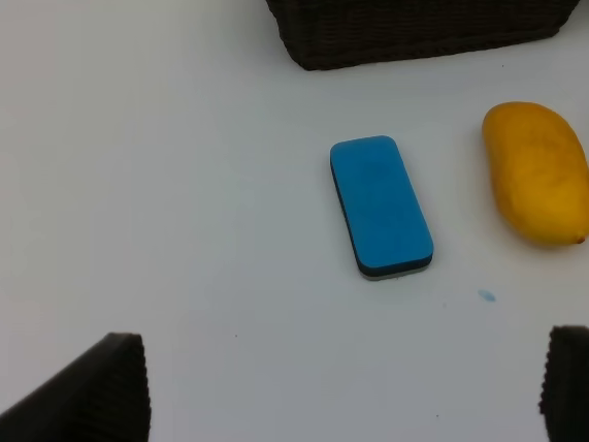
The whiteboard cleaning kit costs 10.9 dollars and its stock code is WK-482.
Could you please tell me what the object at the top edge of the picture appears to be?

A dark basket

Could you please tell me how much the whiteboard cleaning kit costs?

The whiteboard cleaning kit costs 10.9 dollars.

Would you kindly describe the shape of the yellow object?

It is a rounded, elongated oval with a small pointed tip at one end.

Width of the blue eraser near (381, 207) please. Measure in inches. Number only.

2.0

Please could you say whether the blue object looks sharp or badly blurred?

The blue object looks reasonably sharp, with clear edges.

